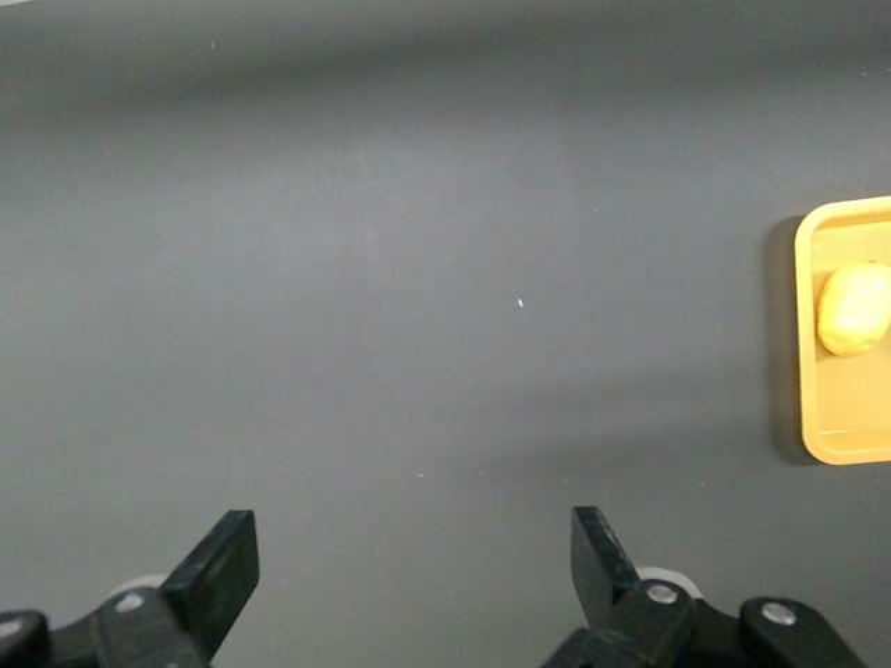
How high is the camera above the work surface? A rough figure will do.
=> about 0.58 m
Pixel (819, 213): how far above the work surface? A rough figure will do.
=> about 0.03 m
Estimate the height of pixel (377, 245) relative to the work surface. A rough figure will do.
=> about 0.00 m
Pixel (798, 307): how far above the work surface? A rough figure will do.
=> about 0.03 m
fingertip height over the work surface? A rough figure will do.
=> about 0.42 m
